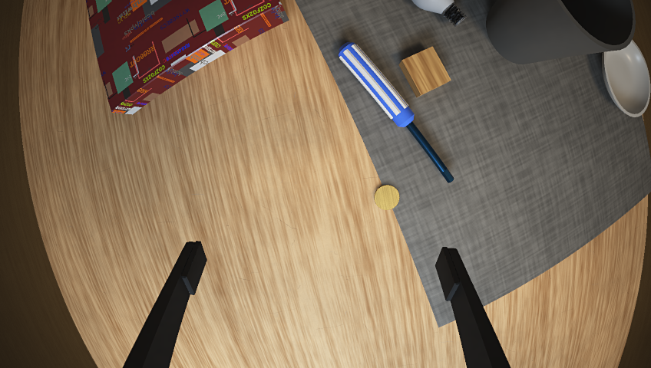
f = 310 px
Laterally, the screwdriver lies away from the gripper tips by 42 millimeters right.
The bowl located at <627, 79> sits 340 millimeters from the gripper's fingertips.
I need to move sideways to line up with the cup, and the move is 128 millimeters right.
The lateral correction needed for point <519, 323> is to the right.
